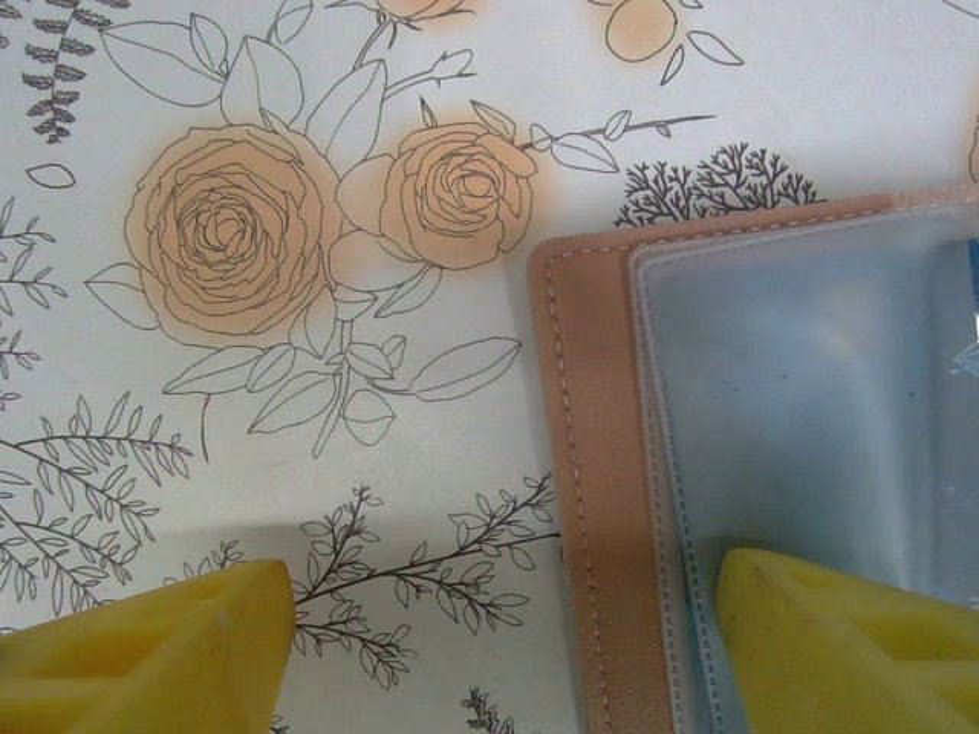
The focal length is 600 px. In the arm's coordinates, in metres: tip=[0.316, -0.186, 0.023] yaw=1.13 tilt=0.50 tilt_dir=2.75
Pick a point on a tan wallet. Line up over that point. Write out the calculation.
Tan wallet: at (617, 516)
Going straight down, the gripper lands at: (507, 568)
Error right in the picture ~ 0.018 m
Error up in the picture ~ 0.009 m
Picture right, in the arm's axes = (cos(yaw), sin(yaw)) = (cos(1.13), sin(1.13)) = (0.427, 0.904)
Picture up, in the arm's axes = (-sin(yaw), cos(yaw)) = (-0.904, 0.427)
Move = error right * picture right + error up * picture up = 0.018 * (0.427, 0.904) + 0.009 * (-0.904, 0.427) = (0.000, 0.020) m
New position = tip + move = (0.316, -0.186) + (0.000, 0.020) = (0.316, -0.166) m
Distance to move = sqrt(0.000**2 + 0.020**2) = 0.02000 m
Lined up before moving (within 0.02 m)? 0.02000 >= 0.02, so no
